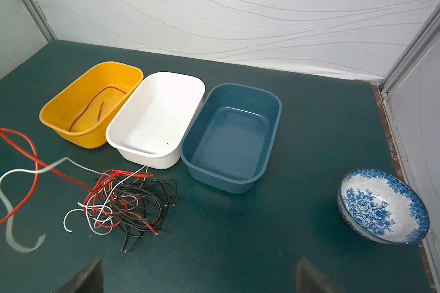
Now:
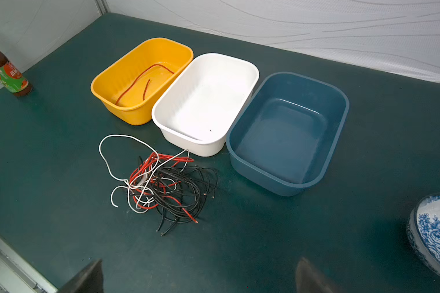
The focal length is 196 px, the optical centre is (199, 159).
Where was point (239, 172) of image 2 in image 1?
[196, 179]
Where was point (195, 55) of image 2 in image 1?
[145, 75]
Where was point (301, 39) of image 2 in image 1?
[240, 52]
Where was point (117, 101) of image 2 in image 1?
[70, 127]
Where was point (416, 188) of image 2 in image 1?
[344, 168]
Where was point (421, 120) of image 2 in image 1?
[342, 111]
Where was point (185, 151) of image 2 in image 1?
[144, 167]
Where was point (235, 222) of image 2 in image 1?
[196, 225]
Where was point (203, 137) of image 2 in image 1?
[160, 150]
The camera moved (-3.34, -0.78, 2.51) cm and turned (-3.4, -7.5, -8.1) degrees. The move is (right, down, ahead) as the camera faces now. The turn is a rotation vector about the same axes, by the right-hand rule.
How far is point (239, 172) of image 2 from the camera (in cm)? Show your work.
Same point in image 1: (196, 179)
Lens distortion: small
Without the rotation = (196, 179) rotated by (3.4, 7.5, 8.1) degrees = (220, 169)
Parallax in x = 220 - 239 = -19 px
Pixels from centre = 220 - 199 = 21 px
Depth = (focal length · move right - pixels from centre · move ahead) / parallax = (196 · (-3.34) - 21 · 2.51) / (-19) = (-654.64 - 52.71) / (-19) = -707.35 / (-19) = 37.2 cm
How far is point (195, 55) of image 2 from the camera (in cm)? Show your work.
Same point in image 1: (145, 75)
Lens distortion: small, but non-square pixels can throw off triangulation
Depth by eye ≈ 60.0 cm
